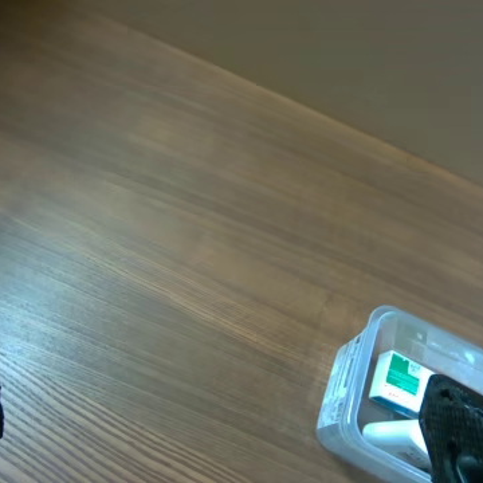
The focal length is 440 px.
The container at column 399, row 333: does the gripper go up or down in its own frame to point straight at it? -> down
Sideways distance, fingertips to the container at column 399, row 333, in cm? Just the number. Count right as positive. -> +17.9
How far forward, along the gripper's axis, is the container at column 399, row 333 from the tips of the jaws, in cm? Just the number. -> 26.8
